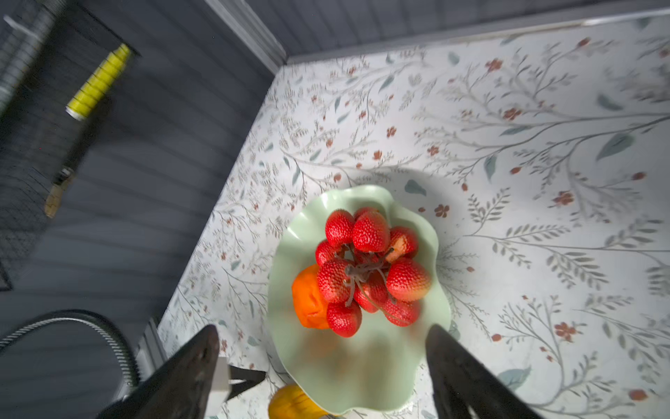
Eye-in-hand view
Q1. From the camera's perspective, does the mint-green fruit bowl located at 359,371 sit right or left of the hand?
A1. Right.

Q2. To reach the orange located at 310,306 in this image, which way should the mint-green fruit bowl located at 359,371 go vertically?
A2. Up.

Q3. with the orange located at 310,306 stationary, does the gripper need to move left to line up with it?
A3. Yes.

